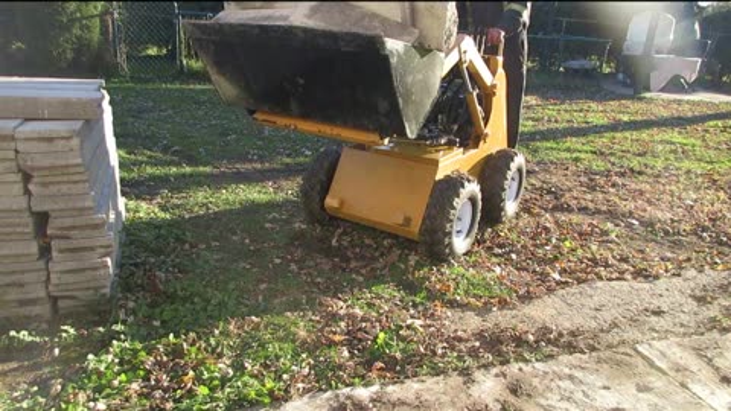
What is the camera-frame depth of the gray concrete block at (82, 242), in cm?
376.6
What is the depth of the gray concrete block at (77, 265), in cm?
379.1
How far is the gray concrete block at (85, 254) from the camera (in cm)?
378.3
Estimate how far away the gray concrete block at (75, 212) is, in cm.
371.9
